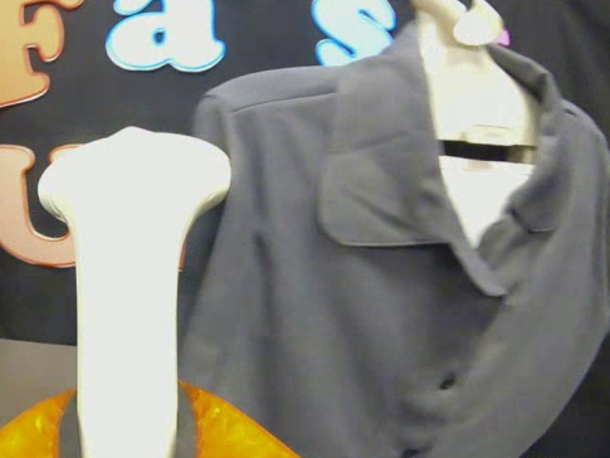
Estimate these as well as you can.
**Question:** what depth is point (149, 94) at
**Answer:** 78.7 cm

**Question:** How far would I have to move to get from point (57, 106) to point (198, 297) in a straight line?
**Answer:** 75.9 cm

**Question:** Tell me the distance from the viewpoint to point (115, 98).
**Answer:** 77.1 cm

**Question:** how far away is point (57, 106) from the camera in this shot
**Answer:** 74.4 cm

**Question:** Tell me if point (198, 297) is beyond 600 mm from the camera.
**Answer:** no

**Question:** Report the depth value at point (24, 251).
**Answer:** 83.1 cm

